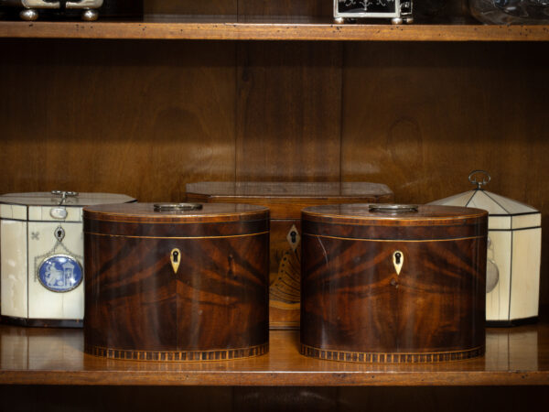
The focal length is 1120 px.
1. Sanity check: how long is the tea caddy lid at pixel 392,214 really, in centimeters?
15.0
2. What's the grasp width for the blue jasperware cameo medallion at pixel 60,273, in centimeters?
3.9
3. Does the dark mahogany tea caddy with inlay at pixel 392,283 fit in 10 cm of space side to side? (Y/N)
N
